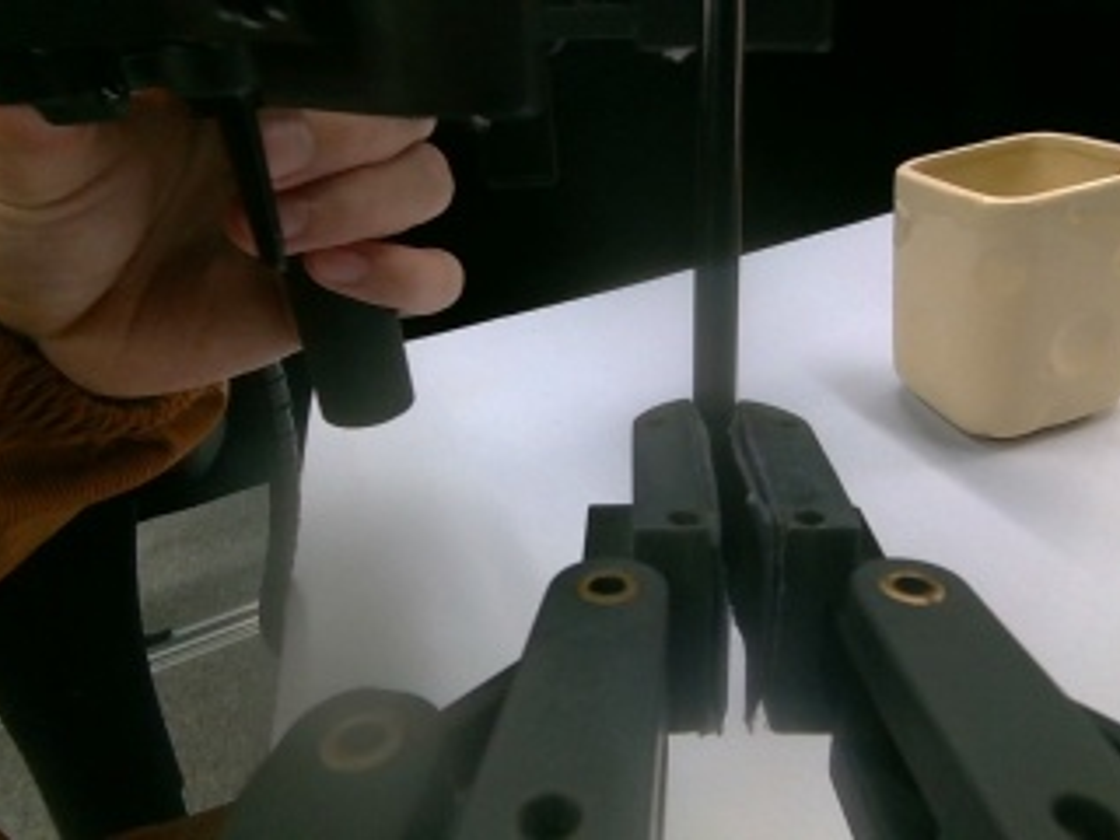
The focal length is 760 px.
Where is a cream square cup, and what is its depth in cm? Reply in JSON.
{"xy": [1027, 222], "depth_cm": 27.6}
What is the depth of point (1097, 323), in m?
0.303
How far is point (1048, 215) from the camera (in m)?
0.276
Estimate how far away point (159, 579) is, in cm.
156.3
